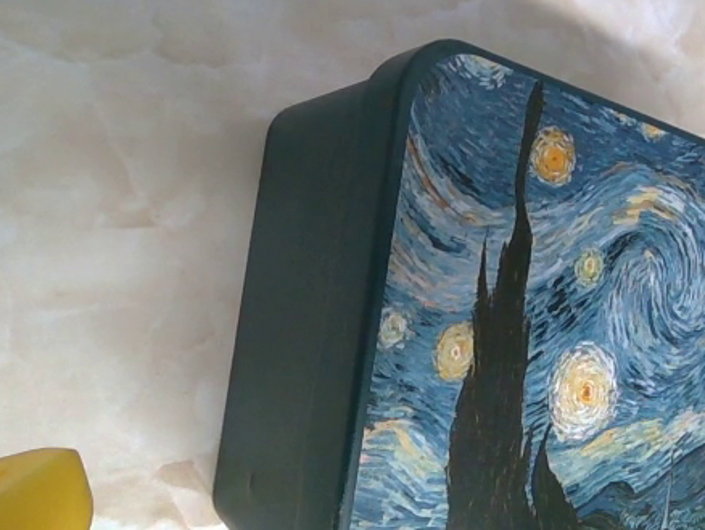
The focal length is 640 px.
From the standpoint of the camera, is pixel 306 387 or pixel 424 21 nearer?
pixel 306 387

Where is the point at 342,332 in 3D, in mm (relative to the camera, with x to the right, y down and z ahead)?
(-2, 13, 120)

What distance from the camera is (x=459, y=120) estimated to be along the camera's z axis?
0.121 metres

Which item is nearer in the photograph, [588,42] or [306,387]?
[306,387]

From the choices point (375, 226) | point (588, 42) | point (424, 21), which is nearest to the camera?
point (375, 226)

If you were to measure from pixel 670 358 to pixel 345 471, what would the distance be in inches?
3.75

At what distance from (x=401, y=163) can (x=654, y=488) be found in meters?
0.112

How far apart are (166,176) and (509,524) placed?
0.119m

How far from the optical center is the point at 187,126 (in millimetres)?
171

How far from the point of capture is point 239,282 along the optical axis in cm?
18.1

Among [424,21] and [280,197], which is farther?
[424,21]

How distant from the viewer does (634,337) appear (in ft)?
0.497

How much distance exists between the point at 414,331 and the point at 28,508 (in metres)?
0.067

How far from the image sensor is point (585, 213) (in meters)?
0.139

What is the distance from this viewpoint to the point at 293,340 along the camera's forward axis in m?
0.141

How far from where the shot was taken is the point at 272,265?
0.527 feet

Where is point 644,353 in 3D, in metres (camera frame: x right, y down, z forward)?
(0.073, 0.022, 0.154)

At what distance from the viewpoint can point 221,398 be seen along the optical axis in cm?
18.1

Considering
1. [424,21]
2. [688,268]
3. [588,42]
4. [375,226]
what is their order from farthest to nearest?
1. [588,42]
2. [424,21]
3. [688,268]
4. [375,226]

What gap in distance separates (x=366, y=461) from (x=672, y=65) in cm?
23.9

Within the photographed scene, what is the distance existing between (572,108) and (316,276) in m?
0.066

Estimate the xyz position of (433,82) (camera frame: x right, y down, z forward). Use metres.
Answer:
(0.015, -0.034, 0.117)

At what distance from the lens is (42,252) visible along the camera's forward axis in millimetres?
157
